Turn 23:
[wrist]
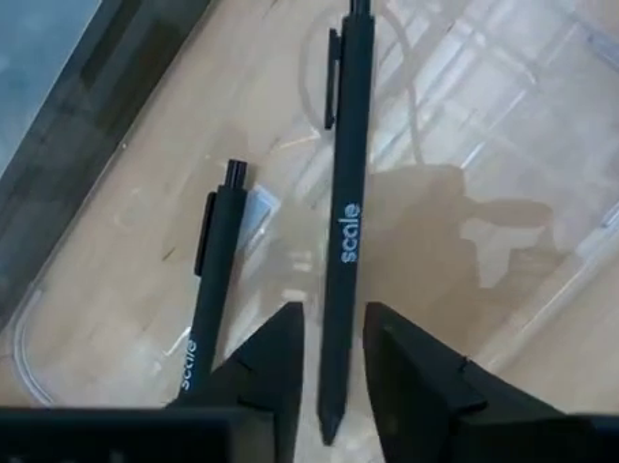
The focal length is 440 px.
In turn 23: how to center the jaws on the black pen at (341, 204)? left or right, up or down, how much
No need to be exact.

right by 0cm, then up by 2cm

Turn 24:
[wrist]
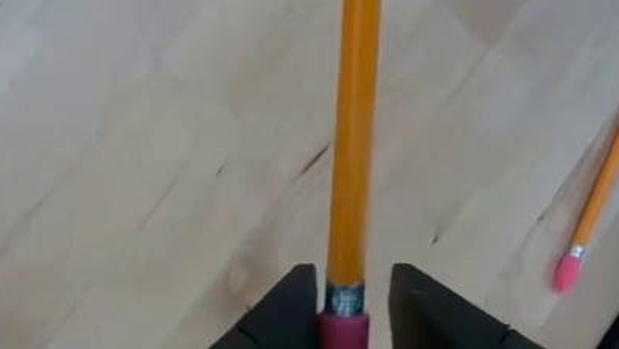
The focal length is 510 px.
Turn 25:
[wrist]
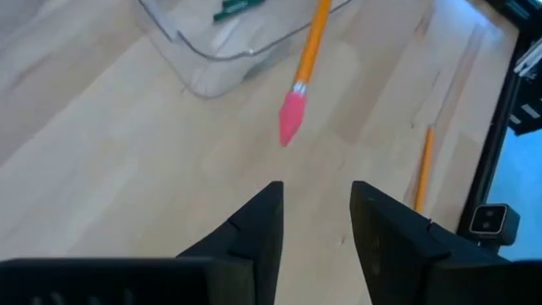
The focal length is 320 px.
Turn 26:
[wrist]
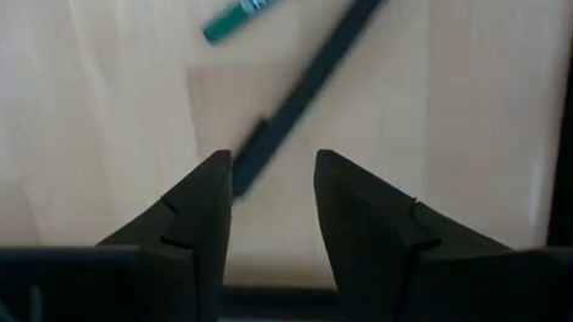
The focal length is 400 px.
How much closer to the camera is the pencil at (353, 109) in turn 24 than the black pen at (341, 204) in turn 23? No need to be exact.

5cm

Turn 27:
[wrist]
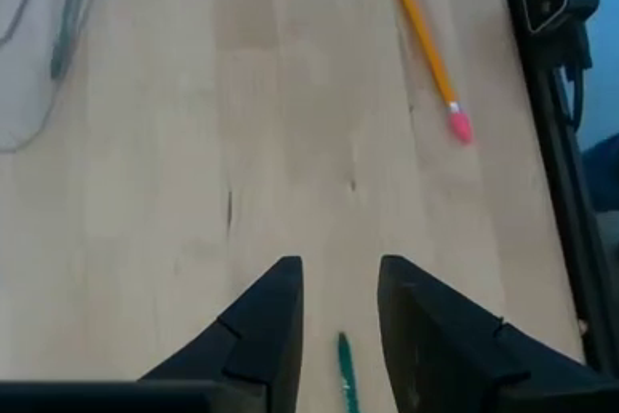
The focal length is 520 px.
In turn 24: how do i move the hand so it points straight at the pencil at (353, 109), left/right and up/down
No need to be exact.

left by 0cm, then up by 4cm

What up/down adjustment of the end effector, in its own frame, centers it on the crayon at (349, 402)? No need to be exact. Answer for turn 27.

down by 18cm

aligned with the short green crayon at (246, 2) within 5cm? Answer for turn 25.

no

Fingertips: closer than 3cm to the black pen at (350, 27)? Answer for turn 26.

no

